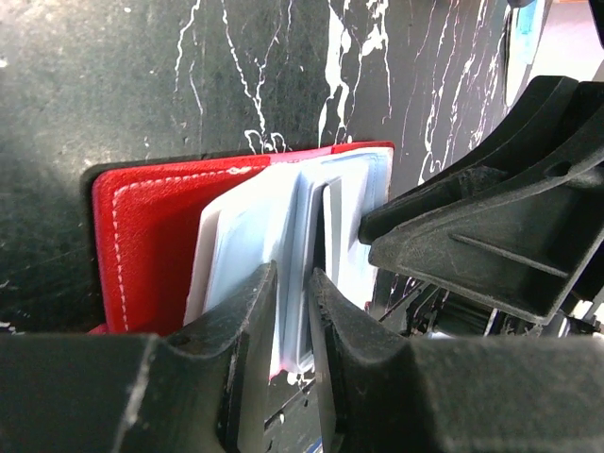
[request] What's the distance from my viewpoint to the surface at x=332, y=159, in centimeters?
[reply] 16.1 centimeters
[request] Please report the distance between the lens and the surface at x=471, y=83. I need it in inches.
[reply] 12.3 inches
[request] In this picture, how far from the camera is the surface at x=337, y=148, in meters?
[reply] 0.168 meters
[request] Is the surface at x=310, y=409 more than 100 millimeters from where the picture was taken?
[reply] Yes
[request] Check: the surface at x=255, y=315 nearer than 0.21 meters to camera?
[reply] Yes
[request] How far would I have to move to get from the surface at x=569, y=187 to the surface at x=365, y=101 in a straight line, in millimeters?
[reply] 94 millimeters
